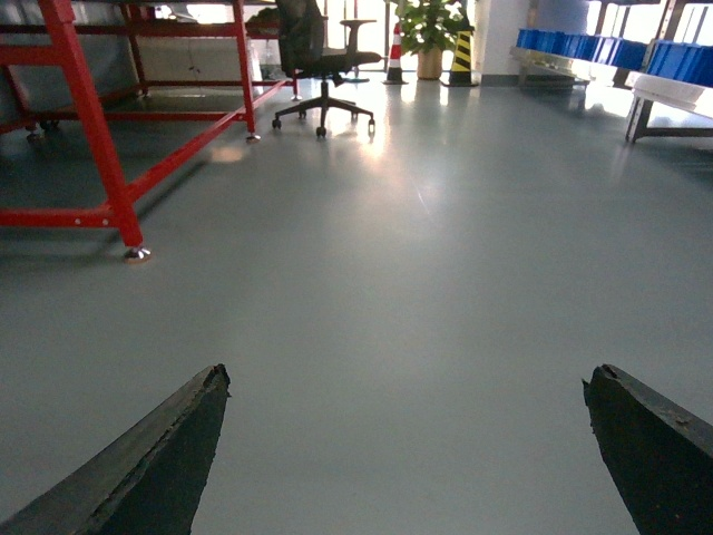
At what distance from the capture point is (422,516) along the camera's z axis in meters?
0.675

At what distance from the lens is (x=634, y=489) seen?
0.084 meters

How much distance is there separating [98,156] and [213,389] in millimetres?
1332

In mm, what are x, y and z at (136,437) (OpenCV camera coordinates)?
(-38, 27, 75)

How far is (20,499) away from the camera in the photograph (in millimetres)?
698

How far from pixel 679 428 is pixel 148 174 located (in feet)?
5.747

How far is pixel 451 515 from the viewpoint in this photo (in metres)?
0.676

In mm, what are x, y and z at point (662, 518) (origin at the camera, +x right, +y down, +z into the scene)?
(53, 43, 78)

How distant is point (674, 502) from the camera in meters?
0.075

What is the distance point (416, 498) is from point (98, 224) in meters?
1.160

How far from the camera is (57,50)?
1.043 m

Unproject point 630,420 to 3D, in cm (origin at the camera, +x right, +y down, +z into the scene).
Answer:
(5.1, 2.8, 8.4)

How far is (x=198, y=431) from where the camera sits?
85 mm

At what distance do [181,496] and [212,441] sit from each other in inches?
0.54

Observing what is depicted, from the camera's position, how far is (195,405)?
0.084 metres

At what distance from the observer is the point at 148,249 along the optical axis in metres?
1.384
